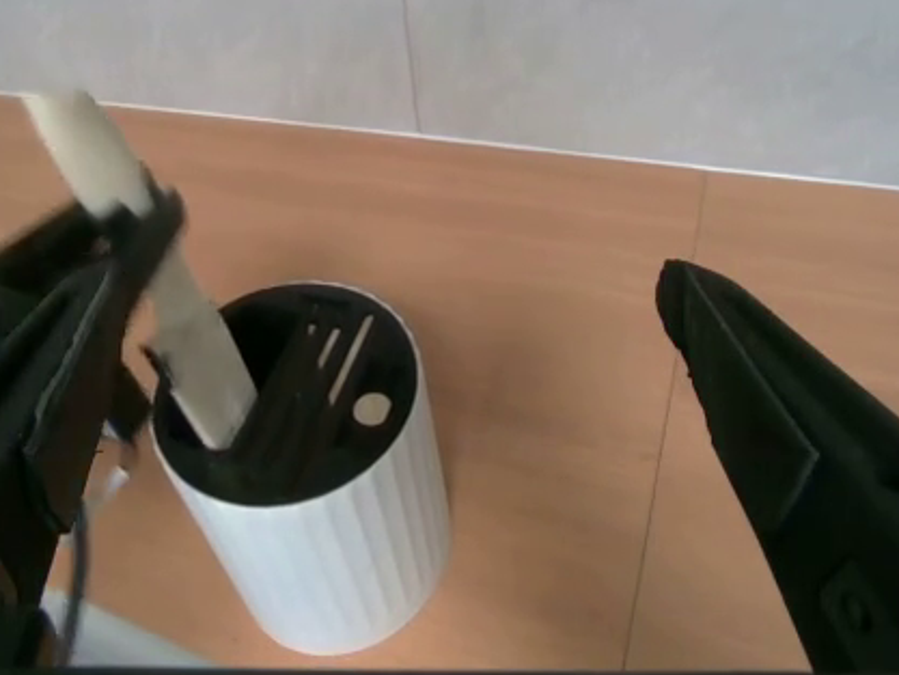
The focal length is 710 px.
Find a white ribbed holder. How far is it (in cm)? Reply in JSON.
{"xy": [333, 557], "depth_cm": 38.0}
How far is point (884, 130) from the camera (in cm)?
62.9
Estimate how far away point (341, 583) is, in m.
0.400
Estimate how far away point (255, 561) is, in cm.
38.7
